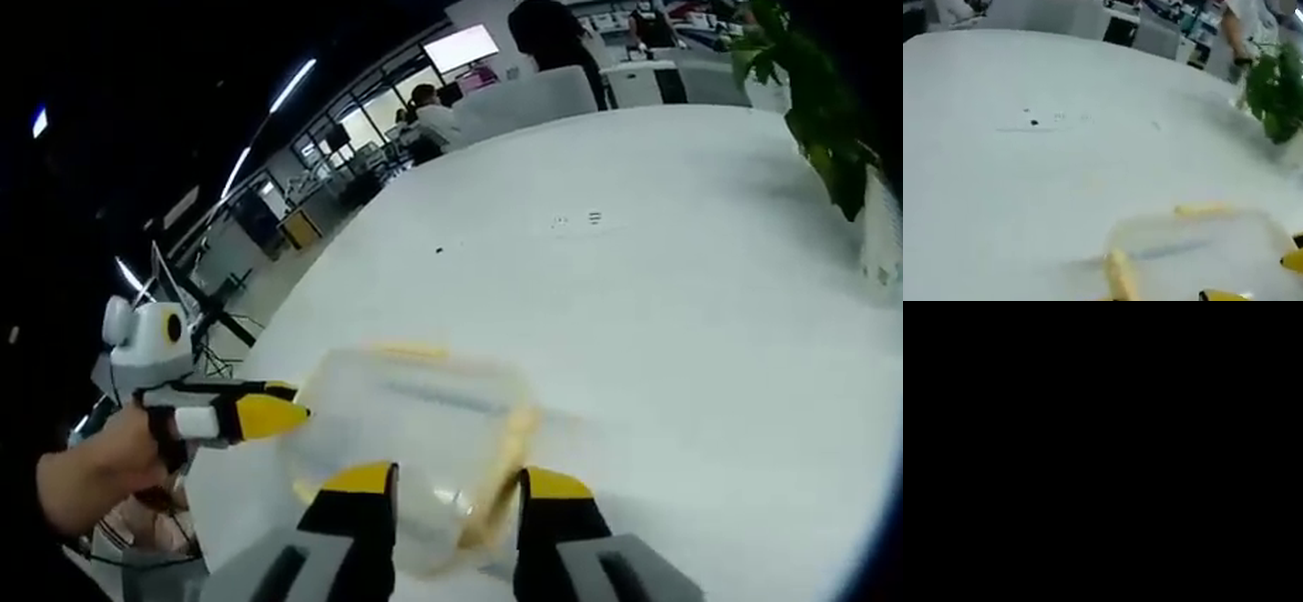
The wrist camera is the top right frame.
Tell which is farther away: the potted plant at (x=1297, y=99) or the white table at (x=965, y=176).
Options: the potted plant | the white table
the potted plant
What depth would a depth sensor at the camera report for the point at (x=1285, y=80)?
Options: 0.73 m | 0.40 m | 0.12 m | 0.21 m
0.40 m
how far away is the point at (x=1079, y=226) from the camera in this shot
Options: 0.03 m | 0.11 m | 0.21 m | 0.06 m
0.21 m
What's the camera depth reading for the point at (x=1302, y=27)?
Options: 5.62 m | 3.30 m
3.30 m
